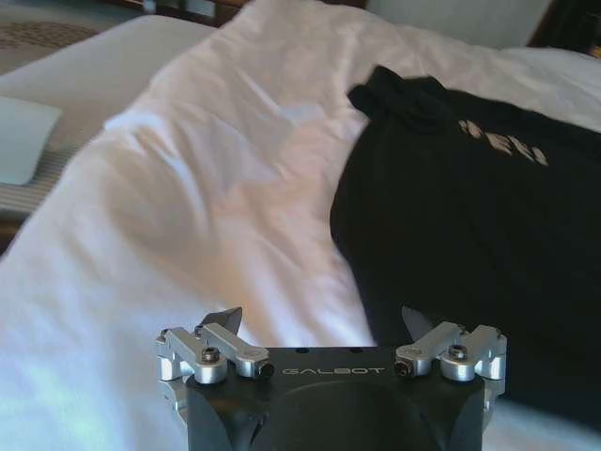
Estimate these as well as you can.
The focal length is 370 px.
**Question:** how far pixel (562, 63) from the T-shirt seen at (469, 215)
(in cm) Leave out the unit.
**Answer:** 134.4

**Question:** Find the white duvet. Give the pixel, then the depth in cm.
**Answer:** (216, 169), 36.6cm

